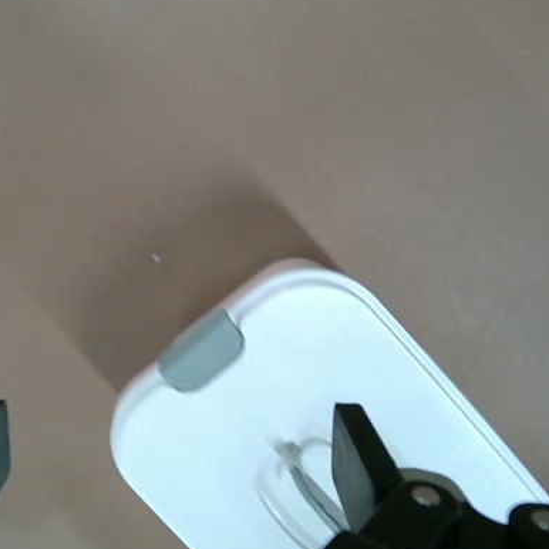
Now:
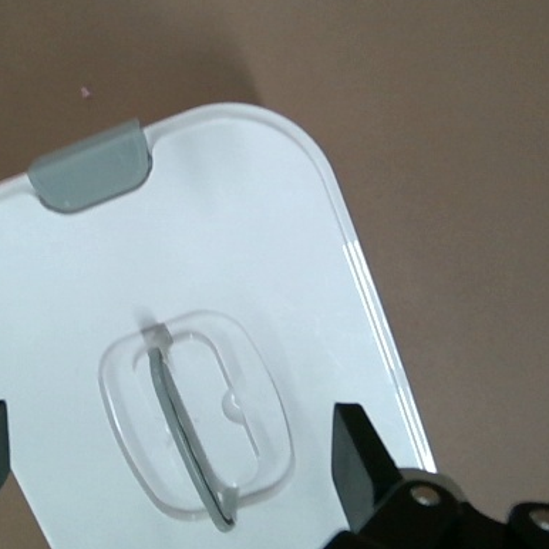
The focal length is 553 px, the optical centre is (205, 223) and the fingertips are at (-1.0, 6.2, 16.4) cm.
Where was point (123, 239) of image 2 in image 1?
[241, 394]
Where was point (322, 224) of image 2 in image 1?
[380, 336]
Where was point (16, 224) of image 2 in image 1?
[164, 409]
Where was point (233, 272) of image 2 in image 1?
[328, 390]
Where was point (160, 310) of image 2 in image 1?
[285, 433]
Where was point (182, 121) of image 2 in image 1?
[255, 300]
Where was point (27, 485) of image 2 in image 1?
out of view
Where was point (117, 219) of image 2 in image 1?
[232, 382]
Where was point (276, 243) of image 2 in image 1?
[351, 360]
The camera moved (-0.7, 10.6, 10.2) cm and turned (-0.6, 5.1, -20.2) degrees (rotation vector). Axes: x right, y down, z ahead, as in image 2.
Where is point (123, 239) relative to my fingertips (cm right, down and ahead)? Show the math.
Match in image 1: (241, 394)
Lens distortion: small
Without the rotation = (241, 394) rotated by (0.6, -5.1, 20.2) degrees = (132, 382)
Shift in y = 382 − 239 = 143 px
Pixels from centre = 382 − 223 = 159 px
Depth = (focal length × move down − pixels from centre × move ahead) ÷ shift = (553 × 10.6 − 159 × 10.2) ÷ 143 = (5861.8 − 1621.8) ÷ 143 = 4240 ÷ 143 = 29.7 cm
Right of the camera = (x − centre x) × depth ÷ focal length = (123 − 205) × 29.7 ÷ 553 = -4.4 cm
Down from the camera = (y − centre y) × depth ÷ focal length = (239 − 223) × 29.7 ÷ 553 = 0.9 cm
From the fingertips = (right, down, depth) − fingertips = (-4.4, 0.9, 29.7) − (-1.0, 6.2, 16.4) = (-3.4, -5.3, 13.3) cm
Between the fingers? no
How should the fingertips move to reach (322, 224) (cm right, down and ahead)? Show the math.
Match in image 1: (380, 336)
Lens distortion: small
Without the rotation = (380, 336) rotated by (0.6, -5.1, 20.2) degrees = (281, 372)
Shift in y = 372 − 224 = 148 px
Pixels from centre = 372 − 223 = 149 px
Depth = (focal length × move down − pixels from centre × move ahead) ÷ shift = (553 × 10.6 − 149 × 10.2) ÷ 148 = (5861.8 − 1519.8) ÷ 148 = 4342 ÷ 148 = 29.3 cm
Right of the camera = (x − centre x) × depth ÷ focal length = (322 − 205) × 29.3 ÷ 553 = 6.2 cm
Down from the camera = (y − centre y) × depth ÷ focal length = (224 − 223) × 29.3 ÷ 553 = 0.1 cm
From the fingertips = (right, down, depth) − fingertips = (6.2, 0.1, 29.3) − (-1.0, 6.2, 16.4) = (7.2, -6.1, 12.9) cm
Between the fingers? no
